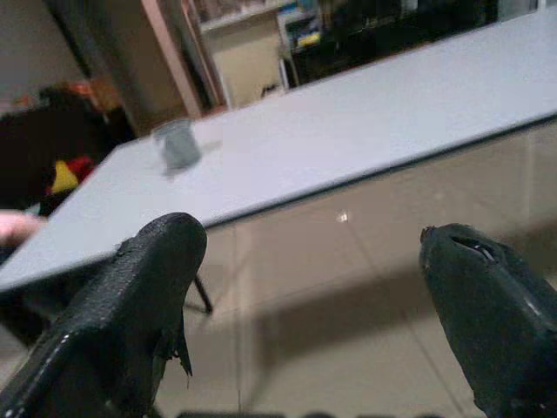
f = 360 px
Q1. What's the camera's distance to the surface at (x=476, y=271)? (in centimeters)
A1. 7.5 cm

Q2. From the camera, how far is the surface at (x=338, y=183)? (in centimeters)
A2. 48.4 cm

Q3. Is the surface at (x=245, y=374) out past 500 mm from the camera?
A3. yes

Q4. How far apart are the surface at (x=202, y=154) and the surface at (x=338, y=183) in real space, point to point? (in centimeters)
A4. 38.1 cm

